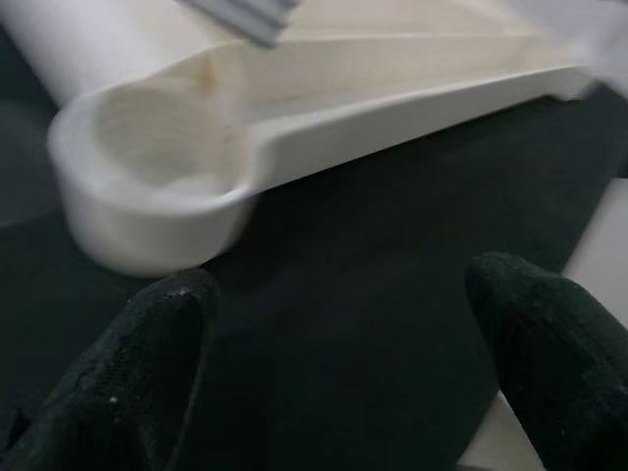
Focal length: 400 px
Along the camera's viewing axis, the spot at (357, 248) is 179 millimetres out.
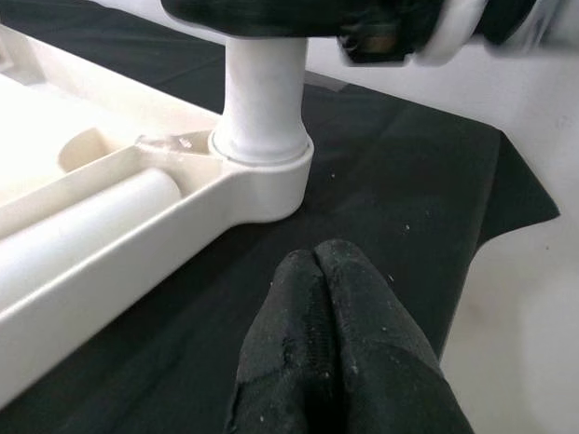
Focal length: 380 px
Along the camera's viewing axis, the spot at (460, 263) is 225 millimetres out.
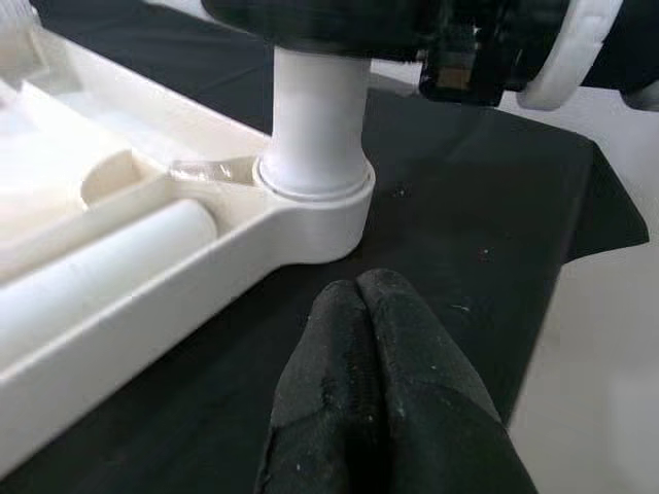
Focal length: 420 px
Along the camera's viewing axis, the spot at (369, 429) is 58 millimetres out.
